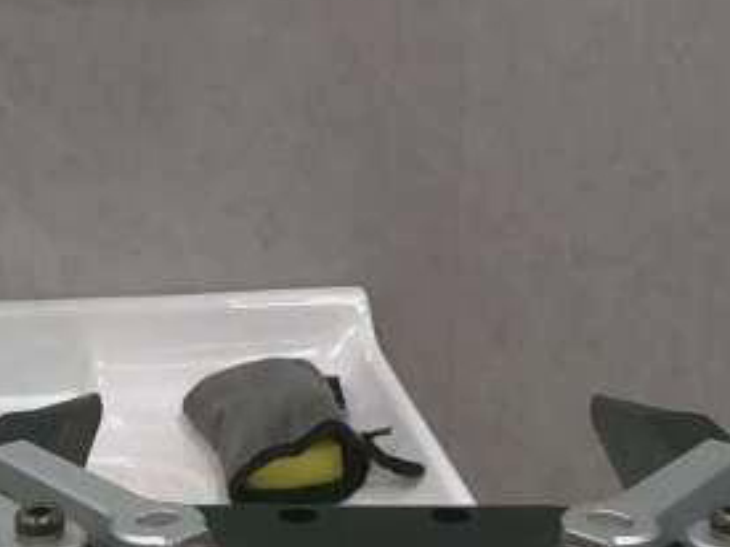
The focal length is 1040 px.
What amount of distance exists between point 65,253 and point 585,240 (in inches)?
16.95

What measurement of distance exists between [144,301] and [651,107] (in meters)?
0.45

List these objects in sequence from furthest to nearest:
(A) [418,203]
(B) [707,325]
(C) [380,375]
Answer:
(B) [707,325]
(A) [418,203]
(C) [380,375]

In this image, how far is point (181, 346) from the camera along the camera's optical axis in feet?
2.63

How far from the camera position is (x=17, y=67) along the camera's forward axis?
0.74m

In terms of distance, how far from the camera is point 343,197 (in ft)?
2.74

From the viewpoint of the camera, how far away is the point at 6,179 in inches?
30.21

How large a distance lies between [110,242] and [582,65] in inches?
15.99

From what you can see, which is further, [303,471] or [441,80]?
[441,80]

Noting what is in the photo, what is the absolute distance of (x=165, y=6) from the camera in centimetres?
75.6

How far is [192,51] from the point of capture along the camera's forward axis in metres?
0.77

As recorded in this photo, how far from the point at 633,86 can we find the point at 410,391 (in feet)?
1.04

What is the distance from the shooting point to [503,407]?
0.93 meters

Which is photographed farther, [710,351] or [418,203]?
[710,351]

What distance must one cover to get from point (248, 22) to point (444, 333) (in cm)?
30.9

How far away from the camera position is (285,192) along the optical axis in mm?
822

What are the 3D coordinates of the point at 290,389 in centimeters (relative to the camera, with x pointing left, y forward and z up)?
(5.2, 71.2, -7.7)

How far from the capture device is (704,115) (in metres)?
0.88

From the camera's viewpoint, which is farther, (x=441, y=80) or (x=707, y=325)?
(x=707, y=325)

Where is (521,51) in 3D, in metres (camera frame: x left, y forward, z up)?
(-0.125, 0.832, 0.179)

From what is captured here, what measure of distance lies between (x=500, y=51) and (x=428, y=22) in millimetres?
65

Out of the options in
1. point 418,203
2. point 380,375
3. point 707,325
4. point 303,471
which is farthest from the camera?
point 707,325

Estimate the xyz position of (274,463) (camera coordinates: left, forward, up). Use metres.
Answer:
(0.056, 0.639, -0.114)
